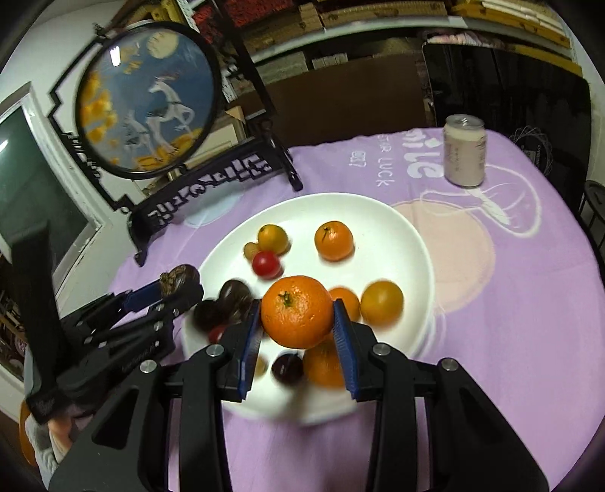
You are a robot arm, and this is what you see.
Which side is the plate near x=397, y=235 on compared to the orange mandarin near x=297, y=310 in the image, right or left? right
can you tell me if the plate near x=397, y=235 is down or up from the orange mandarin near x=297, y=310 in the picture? up
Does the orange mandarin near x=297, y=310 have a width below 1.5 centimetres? no
